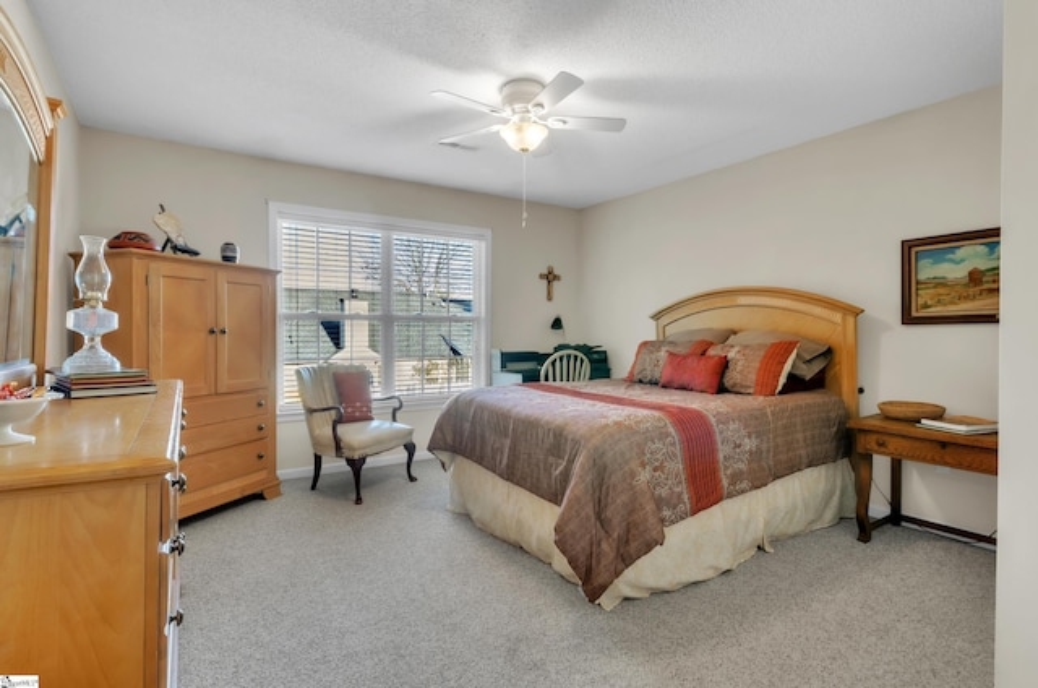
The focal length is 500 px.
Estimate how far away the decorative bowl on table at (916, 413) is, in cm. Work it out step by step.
Opposite edges: (877, 408), (945, 414)
Real size ≈ 37.5 cm
Size in pixels = sqrt((945 - 877)^2 + (414 - 408)^2) = 68 px
Distance = focal length * real size / size in pixels = 500 * 37.5 / 68 = 275.7 cm
